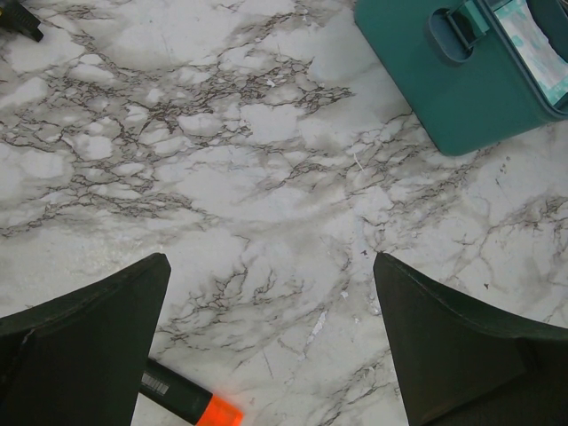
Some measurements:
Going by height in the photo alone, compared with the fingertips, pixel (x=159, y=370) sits lower.
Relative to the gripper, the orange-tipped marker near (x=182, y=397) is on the left.
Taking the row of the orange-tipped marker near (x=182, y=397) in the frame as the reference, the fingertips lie above it.
